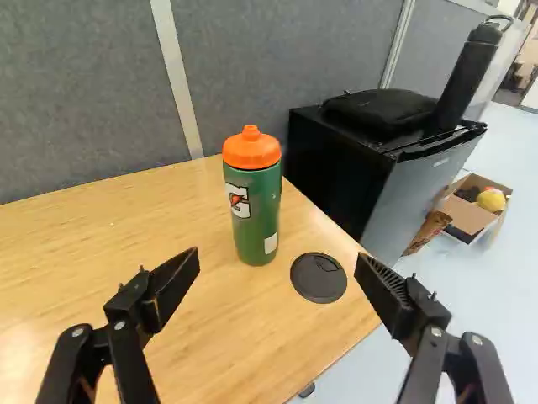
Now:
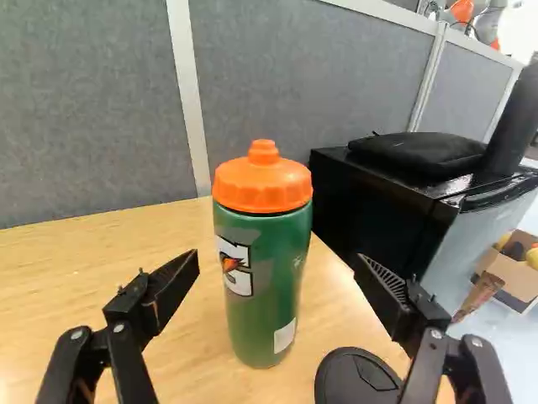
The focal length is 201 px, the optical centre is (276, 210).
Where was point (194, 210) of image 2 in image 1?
[192, 171]
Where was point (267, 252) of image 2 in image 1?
[257, 190]
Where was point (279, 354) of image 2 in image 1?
[268, 255]
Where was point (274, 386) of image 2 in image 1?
[266, 273]
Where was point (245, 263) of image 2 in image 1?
[245, 198]
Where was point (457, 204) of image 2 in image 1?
[395, 157]
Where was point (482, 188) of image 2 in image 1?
[423, 142]
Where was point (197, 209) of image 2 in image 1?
[193, 169]
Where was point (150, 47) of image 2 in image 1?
[132, 19]
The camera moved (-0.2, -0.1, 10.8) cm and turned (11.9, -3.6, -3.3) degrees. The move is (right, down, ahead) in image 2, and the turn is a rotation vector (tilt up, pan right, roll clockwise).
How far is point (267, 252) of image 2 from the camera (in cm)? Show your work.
Same point in image 1: (257, 190)
Lens distortion: small
Without the rotation = (257, 190) rotated by (-11.9, 3.6, 3.3) degrees = (270, 231)
Parallax in y = 231 − 252 = -21 px
Pixels from centre = 231 − 210 = 21 px
Depth = (focal length × move down − pixels from centre × move ahead) ÷ parallax = (201 × (-0.1) − 21 × 10.8) ÷ (-21) = (-20.1 − 226.8) ÷ (-21) = -246.9 ÷ (-21) = 11.8 cm
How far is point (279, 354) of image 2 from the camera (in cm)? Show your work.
Same point in image 1: (268, 255)
Lens distortion: small
Without the rotation = (268, 255) rotated by (-11.9, 3.6, 3.3) degrees = (277, 301)
Parallax in y = 301 − 354 = -53 px
Pixels from centre = 301 − 210 = 91 px
Depth = (focal length × move down − pixels from centre × move ahead) ÷ parallax = (201 × (-0.1) − 91 × 10.8) ÷ (-53) = (-20.1 − 982.8) ÷ (-53) = -1002.9 ÷ (-53) = 18.9 cm
